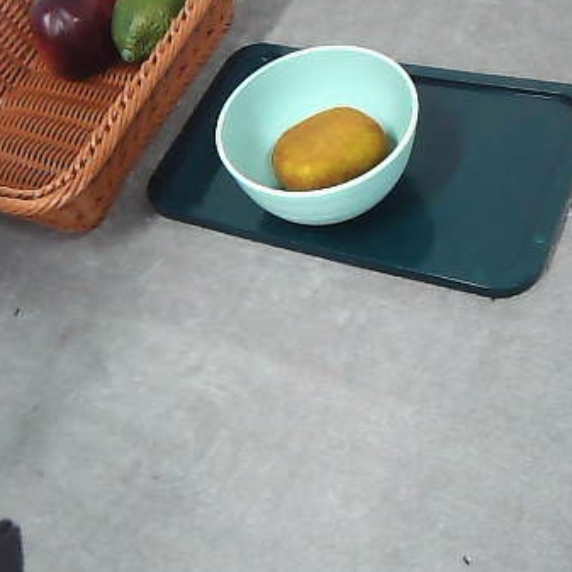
Lateral shift needed to align the end effector with the teal bowl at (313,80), in meters? -> 0.007 right
What's the approach-axis offset to the teal bowl from the fingertips, in meters? Digits only. -> 0.410
